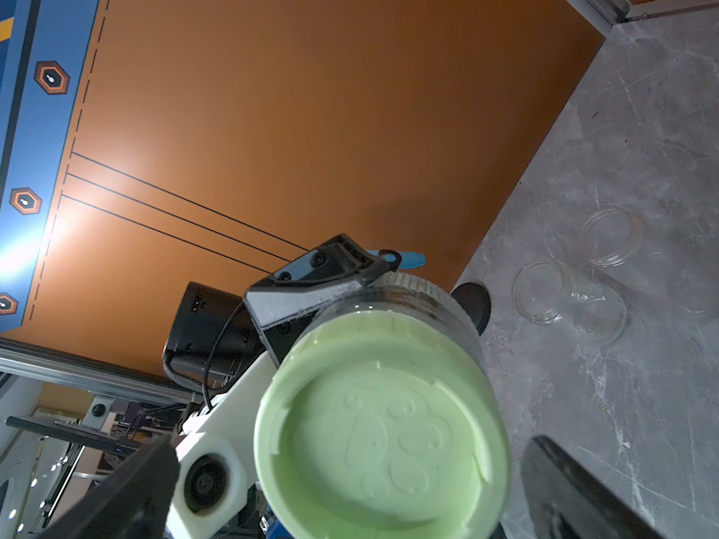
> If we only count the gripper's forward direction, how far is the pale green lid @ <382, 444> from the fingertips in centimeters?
Depth-wise, along the approach, the pale green lid @ <382, 444> lies in front of the fingers by 1.3 cm.
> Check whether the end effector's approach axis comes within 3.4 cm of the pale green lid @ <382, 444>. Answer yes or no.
Yes.
